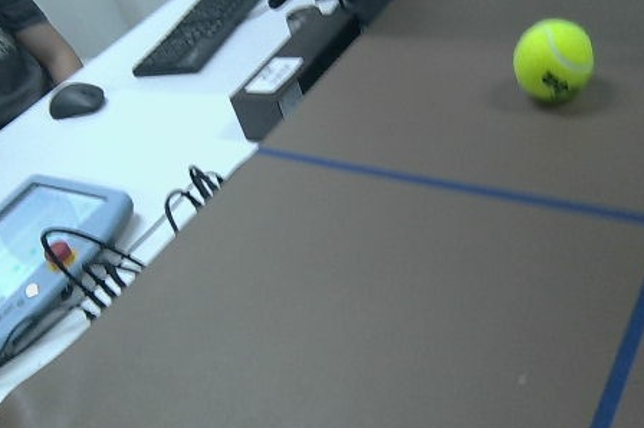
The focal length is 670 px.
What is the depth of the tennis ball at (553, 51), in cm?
59.7
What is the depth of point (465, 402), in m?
0.417
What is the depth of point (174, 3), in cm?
145.1
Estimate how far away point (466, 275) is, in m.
0.497
